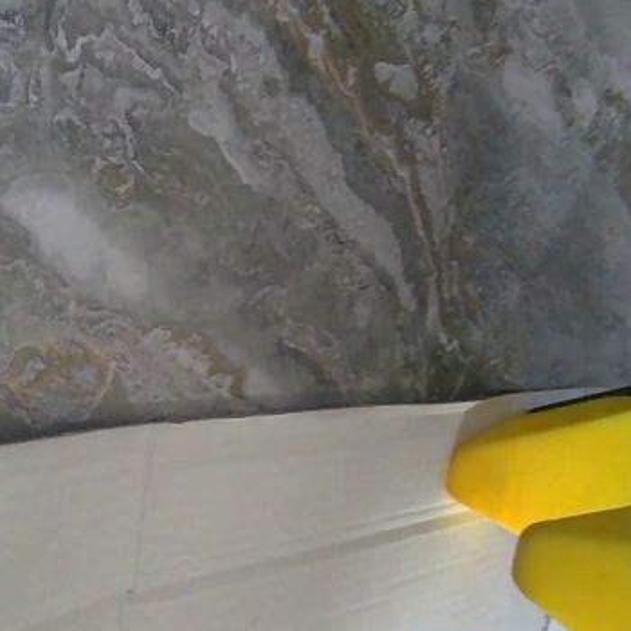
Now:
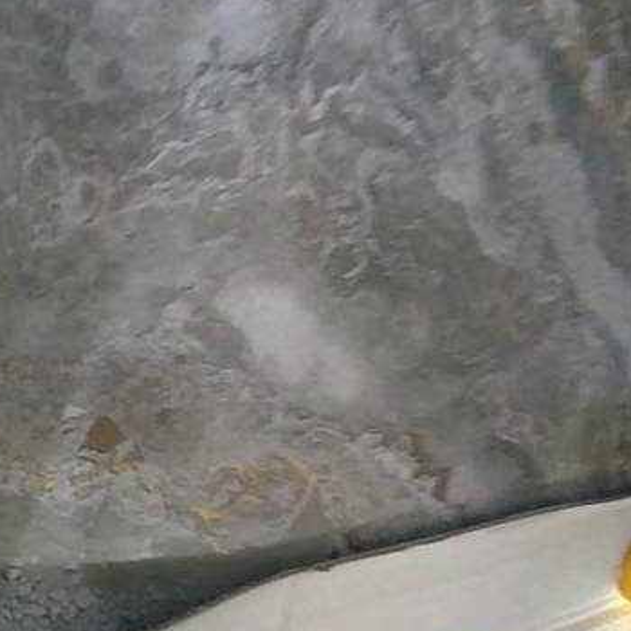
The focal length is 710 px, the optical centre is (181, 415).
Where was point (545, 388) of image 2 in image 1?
[322, 304]
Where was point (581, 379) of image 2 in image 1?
[355, 300]
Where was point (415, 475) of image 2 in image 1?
[211, 371]
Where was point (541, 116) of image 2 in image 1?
[274, 74]
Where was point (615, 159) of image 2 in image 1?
[348, 114]
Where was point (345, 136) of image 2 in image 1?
[100, 76]
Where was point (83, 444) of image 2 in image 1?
out of view
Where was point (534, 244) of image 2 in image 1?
[287, 178]
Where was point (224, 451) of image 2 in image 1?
[25, 332]
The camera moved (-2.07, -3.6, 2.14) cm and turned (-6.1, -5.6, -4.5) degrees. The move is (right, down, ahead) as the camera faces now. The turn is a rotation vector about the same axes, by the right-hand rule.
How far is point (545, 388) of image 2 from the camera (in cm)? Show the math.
Same point in image 1: (322, 304)
Lens distortion: small
With the camera's turn undone = (322, 304) rotated by (6.1, 5.6, 4.5) degrees = (412, 236)
Shift in y = 236 − 388 = -152 px
Pixels from centre = 236 − 415 = -179 px
Depth = (focal length × move down − pixels from centre × move ahead) / shift = (710 × (-3.6) − (-179) × 2.14) / (-152) = (-2556 − (-383.06)) / (-152) = -2172.94 / (-152) = 14.3 cm
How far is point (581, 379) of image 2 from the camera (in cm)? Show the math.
Same point in image 1: (355, 300)
Lens distortion: small
With the camera's turn undone = (355, 300) rotated by (6.1, 5.6, 4.5) degrees = (448, 234)
Shift in y = 234 − 379 = -145 px
Pixels from centre = 234 − 415 = -181 px
Depth = (focal length × move down − pixels from centre × move ahead) / shift = (710 × (-3.6) − (-181) × 2.14) / (-145) = (-2556 − (-387.34)) / (-145) = -2168.66 / (-145) = 15.0 cm
